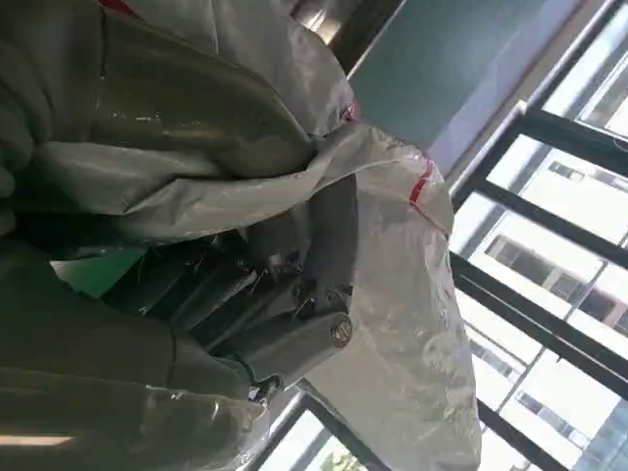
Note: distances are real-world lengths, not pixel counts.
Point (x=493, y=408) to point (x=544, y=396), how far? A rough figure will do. 0.3 meters.
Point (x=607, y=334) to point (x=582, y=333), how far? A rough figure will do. 0.1 meters.
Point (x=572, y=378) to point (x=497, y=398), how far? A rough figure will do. 0.4 meters.
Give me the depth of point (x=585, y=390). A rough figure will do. 2.2 meters.
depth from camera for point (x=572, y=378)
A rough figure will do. 2.2 meters.
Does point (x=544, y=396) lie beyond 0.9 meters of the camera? Yes.
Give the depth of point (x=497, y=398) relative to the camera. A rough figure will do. 2.3 meters.
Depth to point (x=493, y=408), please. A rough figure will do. 2.3 meters.
